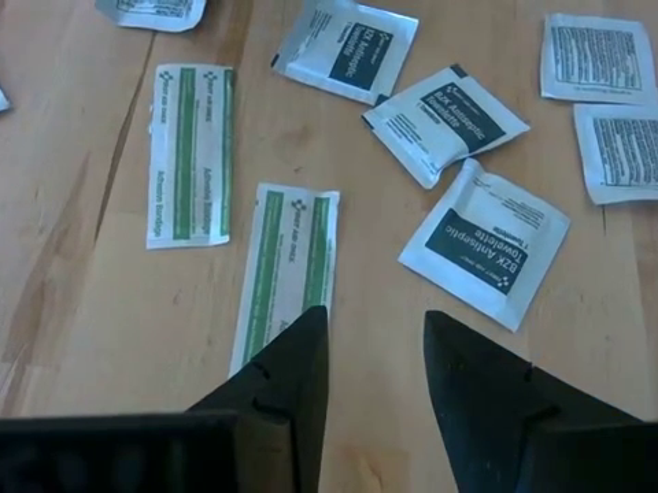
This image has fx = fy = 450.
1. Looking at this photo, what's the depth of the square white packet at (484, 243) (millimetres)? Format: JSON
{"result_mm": 178}
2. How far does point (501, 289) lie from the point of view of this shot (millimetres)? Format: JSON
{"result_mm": 172}
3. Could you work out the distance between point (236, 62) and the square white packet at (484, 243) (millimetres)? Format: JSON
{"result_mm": 141}
